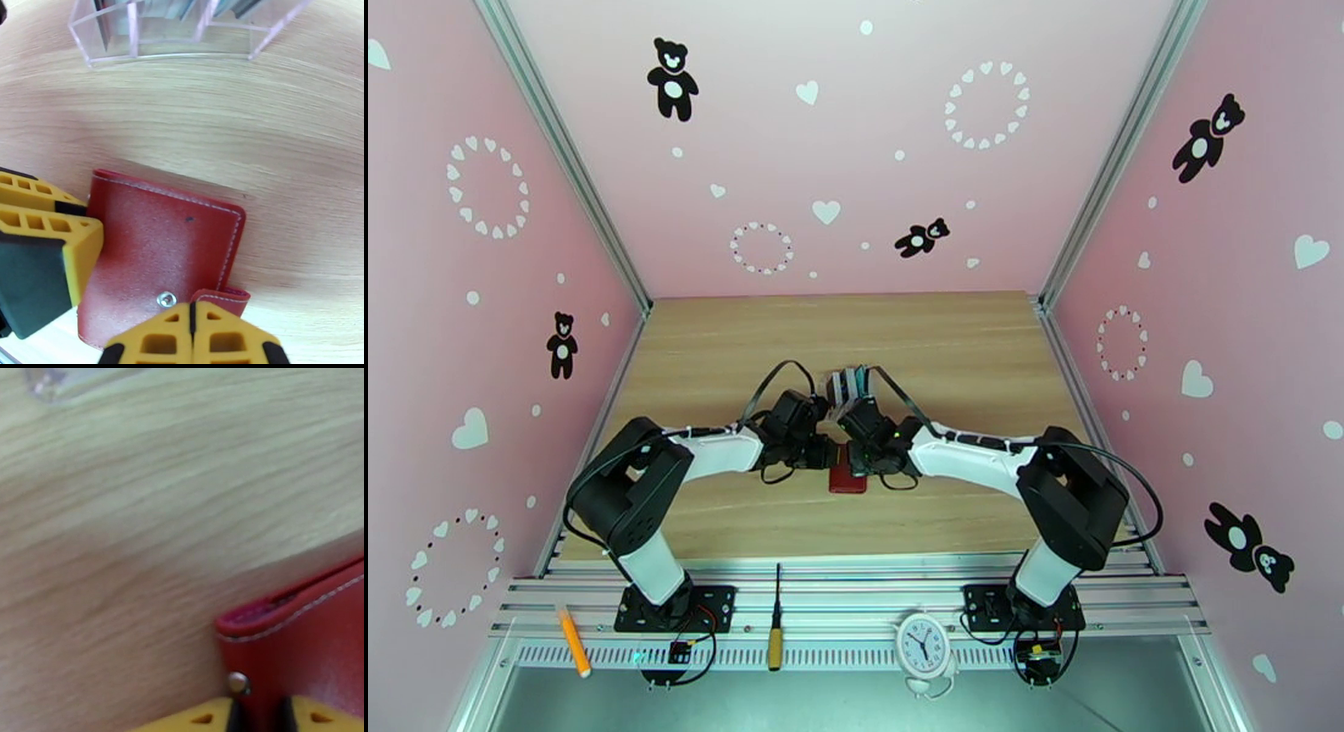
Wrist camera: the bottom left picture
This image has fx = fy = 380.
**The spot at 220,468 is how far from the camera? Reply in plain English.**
It's 84 mm away.

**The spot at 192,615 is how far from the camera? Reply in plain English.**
It's 87 mm away.

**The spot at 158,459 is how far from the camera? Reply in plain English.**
It's 79 mm away.

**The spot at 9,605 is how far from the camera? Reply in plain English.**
It's 72 mm away.

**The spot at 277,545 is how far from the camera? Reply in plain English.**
It's 92 mm away.

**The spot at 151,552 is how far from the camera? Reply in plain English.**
It's 81 mm away.

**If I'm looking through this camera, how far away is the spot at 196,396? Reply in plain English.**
Depth: 79 mm.

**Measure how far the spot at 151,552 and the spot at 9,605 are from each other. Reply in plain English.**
About 34 mm.

